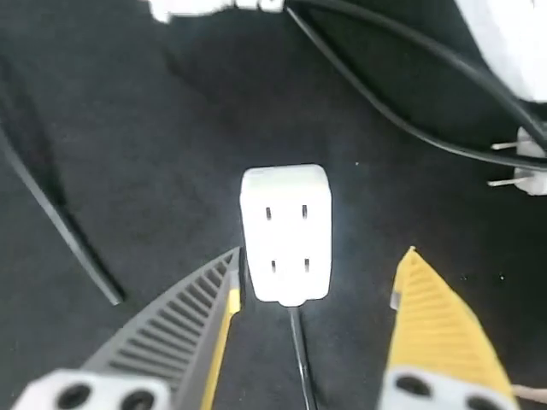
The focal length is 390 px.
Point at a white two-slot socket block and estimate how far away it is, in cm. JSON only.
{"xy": [285, 201], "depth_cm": 12.6}
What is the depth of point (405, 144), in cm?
13.8
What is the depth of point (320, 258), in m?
0.135
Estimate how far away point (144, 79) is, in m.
0.132
